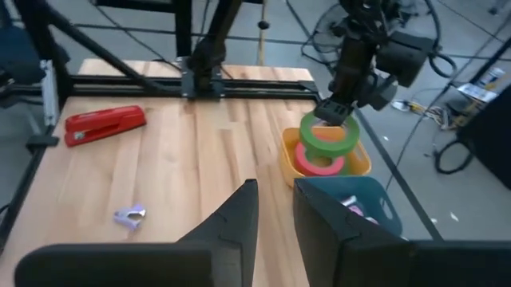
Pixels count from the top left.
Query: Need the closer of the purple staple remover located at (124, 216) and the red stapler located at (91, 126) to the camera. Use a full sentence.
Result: Out of the purple staple remover located at (124, 216) and the red stapler located at (91, 126), closest to the camera is the purple staple remover.
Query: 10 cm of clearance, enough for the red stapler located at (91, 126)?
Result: Yes
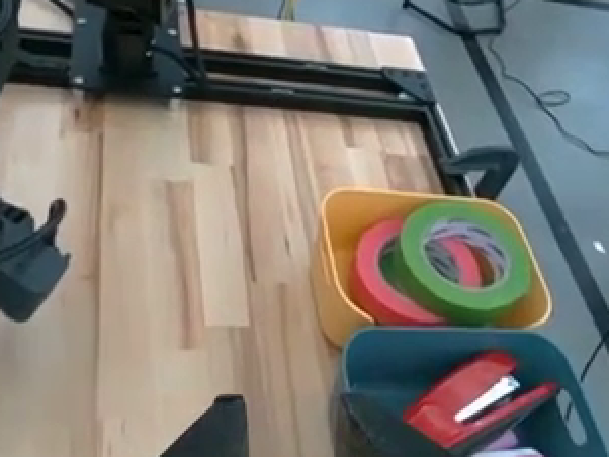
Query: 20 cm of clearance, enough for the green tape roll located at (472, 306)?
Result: Yes
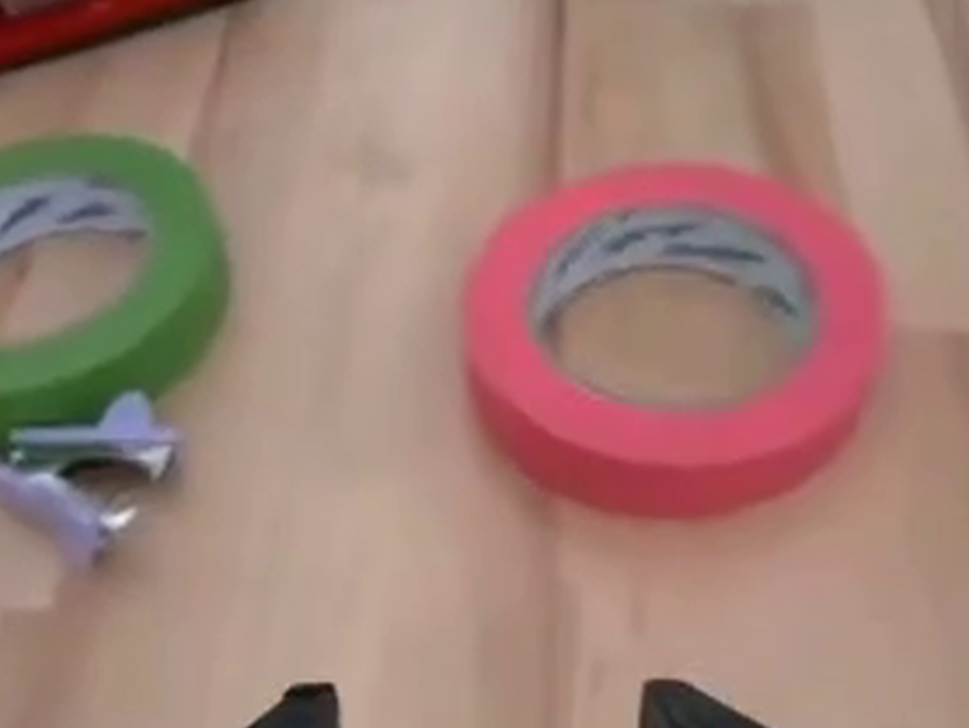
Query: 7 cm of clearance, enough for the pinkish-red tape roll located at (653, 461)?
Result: No
